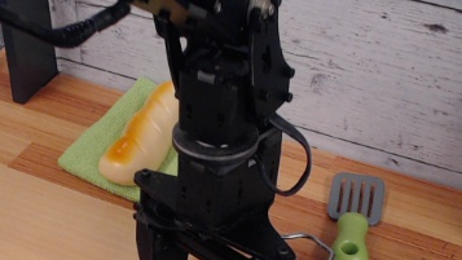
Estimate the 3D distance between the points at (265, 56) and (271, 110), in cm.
2.4
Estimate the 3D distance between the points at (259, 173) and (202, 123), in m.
0.046
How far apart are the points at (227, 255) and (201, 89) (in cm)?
8.9
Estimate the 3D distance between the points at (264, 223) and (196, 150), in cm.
5.7
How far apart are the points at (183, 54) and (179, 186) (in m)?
0.063
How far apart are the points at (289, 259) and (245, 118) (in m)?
0.067
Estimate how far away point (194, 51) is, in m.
0.348
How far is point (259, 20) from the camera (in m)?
0.310
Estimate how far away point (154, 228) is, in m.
0.405
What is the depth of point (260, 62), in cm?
32.5
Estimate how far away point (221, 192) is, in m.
0.362
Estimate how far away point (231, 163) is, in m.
0.357
